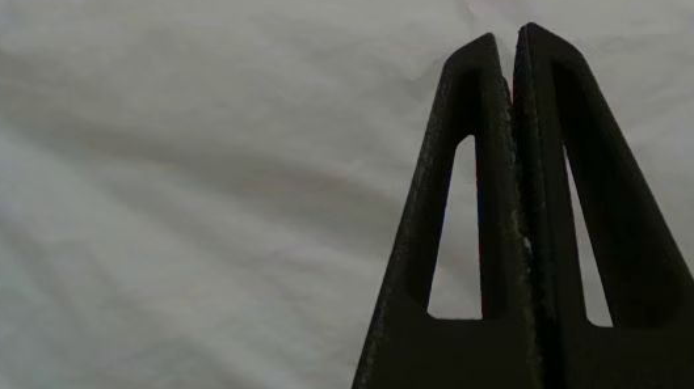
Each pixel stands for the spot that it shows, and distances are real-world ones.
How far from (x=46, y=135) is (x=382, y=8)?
212 mm

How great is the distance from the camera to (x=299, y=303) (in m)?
0.50

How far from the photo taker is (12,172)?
52.6 cm

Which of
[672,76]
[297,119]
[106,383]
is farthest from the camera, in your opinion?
[106,383]

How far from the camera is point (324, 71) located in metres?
0.46

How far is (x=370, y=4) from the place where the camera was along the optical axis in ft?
1.53

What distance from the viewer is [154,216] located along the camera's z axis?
20.23 inches

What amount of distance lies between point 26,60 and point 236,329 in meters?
0.19

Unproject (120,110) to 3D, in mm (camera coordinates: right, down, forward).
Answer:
(-127, -49, 497)

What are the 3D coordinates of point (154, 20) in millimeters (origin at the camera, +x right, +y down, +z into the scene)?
(-107, -99, 487)

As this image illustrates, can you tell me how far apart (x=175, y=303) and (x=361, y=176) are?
0.13 metres

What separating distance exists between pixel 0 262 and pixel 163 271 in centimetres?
9.9

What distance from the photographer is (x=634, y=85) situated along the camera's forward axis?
0.43 m

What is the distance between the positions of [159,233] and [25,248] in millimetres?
80

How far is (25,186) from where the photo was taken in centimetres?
52.5

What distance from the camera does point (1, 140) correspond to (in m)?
0.53

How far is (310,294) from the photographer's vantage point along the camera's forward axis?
49.8 cm

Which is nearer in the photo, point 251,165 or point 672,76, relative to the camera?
point 672,76

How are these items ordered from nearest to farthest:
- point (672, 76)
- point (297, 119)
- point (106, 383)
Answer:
point (672, 76) → point (297, 119) → point (106, 383)

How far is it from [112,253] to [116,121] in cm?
7.7

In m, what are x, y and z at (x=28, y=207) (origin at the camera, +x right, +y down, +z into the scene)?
(-0.184, 0.006, 0.525)

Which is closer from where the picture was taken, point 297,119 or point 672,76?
point 672,76
